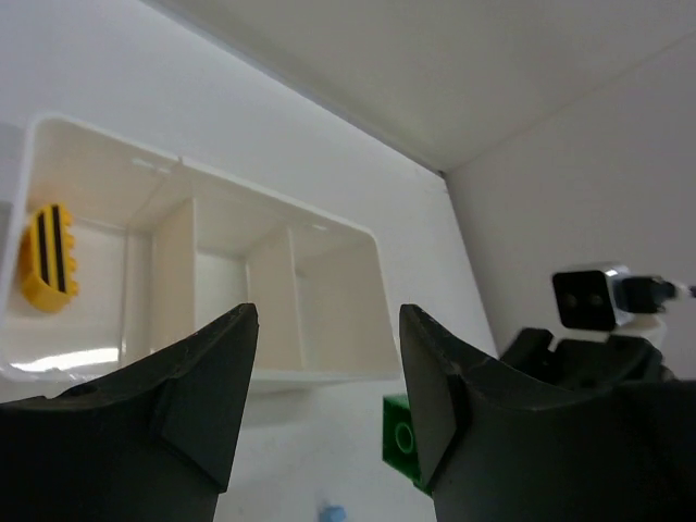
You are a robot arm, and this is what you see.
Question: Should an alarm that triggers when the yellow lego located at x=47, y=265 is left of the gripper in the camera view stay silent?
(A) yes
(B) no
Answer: B

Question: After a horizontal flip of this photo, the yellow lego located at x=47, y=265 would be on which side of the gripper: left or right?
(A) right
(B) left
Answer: A

